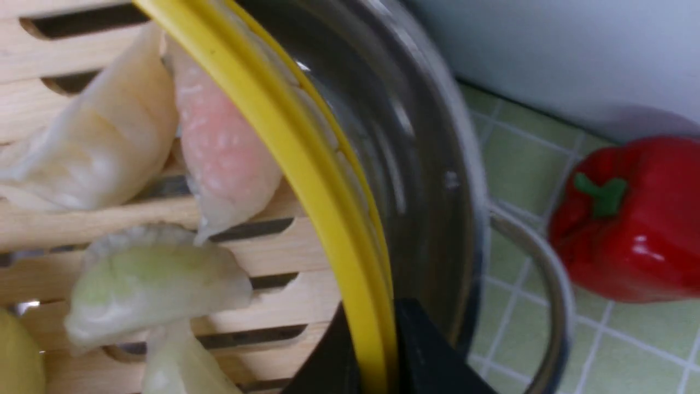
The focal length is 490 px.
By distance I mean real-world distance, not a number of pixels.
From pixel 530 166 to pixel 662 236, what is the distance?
3.19 inches

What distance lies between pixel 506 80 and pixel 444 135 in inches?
3.40

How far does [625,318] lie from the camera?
0.253 meters

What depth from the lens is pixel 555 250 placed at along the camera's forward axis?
0.825 ft

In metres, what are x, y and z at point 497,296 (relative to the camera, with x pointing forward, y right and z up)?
(0.255, 0.071, -0.047)

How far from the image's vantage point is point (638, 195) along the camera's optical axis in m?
0.206

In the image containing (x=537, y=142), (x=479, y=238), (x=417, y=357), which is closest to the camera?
(x=417, y=357)

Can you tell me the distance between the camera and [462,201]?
0.656 feet

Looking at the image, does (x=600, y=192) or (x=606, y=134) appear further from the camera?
(x=606, y=134)

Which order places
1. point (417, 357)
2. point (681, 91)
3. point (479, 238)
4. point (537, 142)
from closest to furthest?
point (417, 357) → point (479, 238) → point (681, 91) → point (537, 142)

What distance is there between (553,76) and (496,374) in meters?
0.152

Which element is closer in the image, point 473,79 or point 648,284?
point 648,284

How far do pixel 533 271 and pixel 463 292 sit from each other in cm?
8.1

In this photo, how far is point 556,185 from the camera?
26.4 cm

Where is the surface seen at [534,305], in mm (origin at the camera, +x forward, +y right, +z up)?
(254, 89, -51)

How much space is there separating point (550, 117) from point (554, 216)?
55mm

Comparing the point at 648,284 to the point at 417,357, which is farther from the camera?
the point at 648,284

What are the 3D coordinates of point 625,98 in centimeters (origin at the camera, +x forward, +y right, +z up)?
(24.1, 12.8, 5.2)

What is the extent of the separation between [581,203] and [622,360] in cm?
8.3

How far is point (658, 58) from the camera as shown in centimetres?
20.5

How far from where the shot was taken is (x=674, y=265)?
0.646 feet

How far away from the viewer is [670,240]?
195mm

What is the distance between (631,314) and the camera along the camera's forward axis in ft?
0.831
